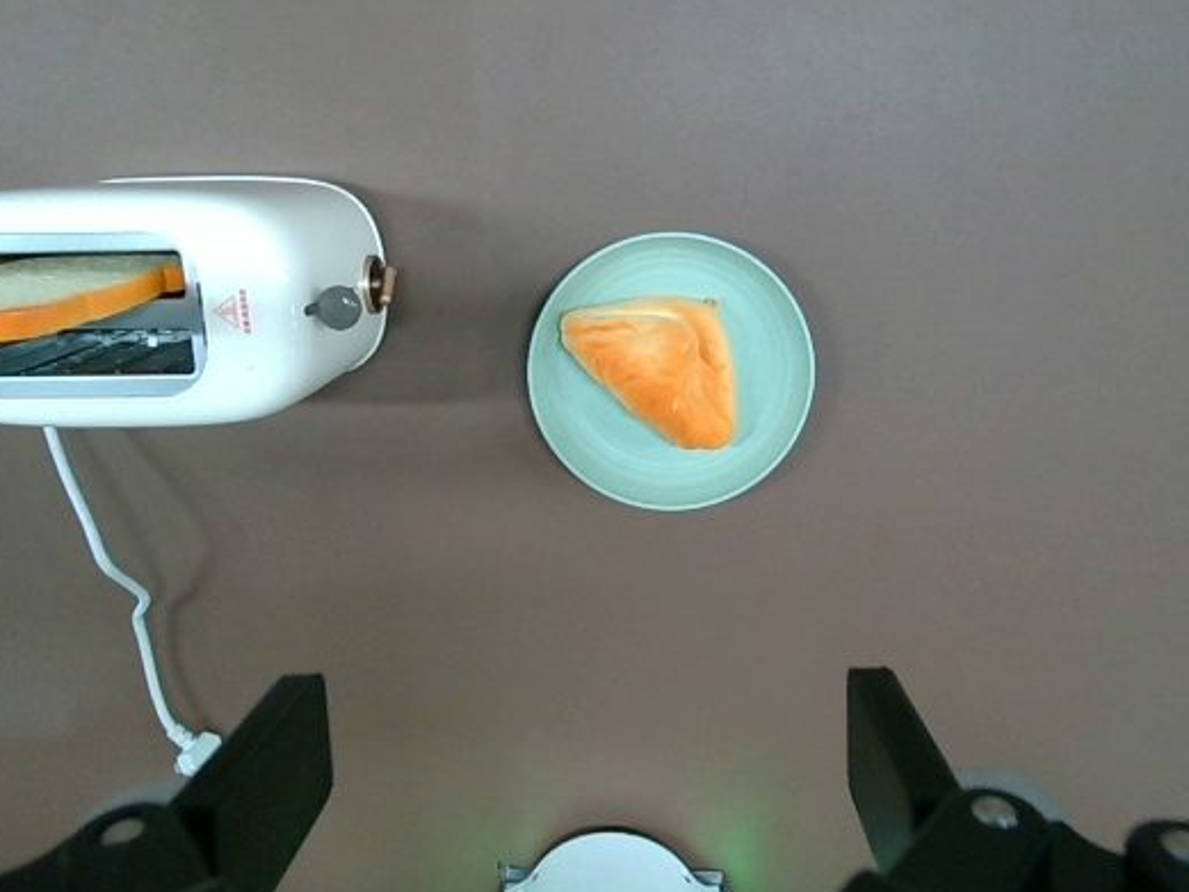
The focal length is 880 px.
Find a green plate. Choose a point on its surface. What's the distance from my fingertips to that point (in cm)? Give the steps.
Where the fingertips would meet: at (595, 662), depth ≈ 15.5 cm
Green plate: at (603, 443), depth ≈ 63.6 cm
Ahead = object depth − fingertip depth = 63.6 − 15.5 = 48.1 cm
Right of the fingertips ≈ -2.4 cm
Down from the fingertips ≈ 0.7 cm
Total distance = √(ahead² + right² + down²) = √(48.1² + (-2.4)² + 0.7²) = 48.2 cm
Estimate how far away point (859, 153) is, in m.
0.595
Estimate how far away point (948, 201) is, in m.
0.601
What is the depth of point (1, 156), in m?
0.605
